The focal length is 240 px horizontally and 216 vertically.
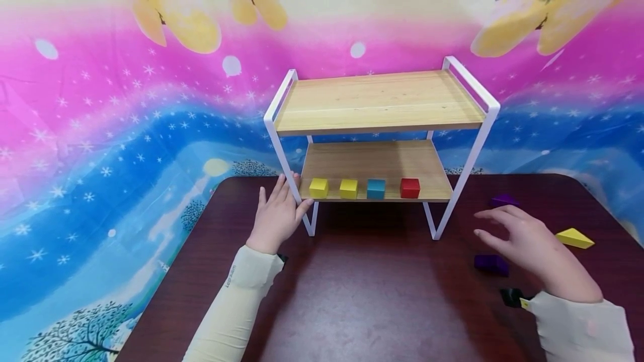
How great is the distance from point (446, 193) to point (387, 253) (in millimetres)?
196

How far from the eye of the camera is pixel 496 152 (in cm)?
61.3

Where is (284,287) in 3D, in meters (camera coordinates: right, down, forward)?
(-0.071, 0.249, 0.493)

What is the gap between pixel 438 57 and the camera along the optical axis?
424 millimetres

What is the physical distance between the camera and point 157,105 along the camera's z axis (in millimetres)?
540

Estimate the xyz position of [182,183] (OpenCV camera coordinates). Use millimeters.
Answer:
(-346, 7, 603)

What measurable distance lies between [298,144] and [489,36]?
44.2 cm

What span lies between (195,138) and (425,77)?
0.572 metres

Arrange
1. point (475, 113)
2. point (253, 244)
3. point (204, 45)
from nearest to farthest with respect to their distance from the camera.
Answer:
point (475, 113)
point (253, 244)
point (204, 45)

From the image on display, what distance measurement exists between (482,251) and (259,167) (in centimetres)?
61.0

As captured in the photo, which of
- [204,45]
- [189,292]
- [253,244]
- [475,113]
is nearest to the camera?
[475,113]

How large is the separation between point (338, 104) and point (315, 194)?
0.604 feet

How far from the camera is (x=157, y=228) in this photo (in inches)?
20.19

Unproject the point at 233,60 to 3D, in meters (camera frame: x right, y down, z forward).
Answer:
(-0.165, -0.262, 0.462)

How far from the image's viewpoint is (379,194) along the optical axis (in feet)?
1.393

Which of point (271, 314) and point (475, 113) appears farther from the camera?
point (271, 314)

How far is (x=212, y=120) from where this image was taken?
1.929ft

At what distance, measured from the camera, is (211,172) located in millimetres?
725

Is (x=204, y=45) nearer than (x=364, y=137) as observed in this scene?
Yes

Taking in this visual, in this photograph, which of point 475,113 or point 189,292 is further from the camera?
point 189,292

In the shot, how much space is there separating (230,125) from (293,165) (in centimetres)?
19.9

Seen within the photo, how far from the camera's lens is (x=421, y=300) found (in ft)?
1.471

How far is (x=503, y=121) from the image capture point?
22.11 inches
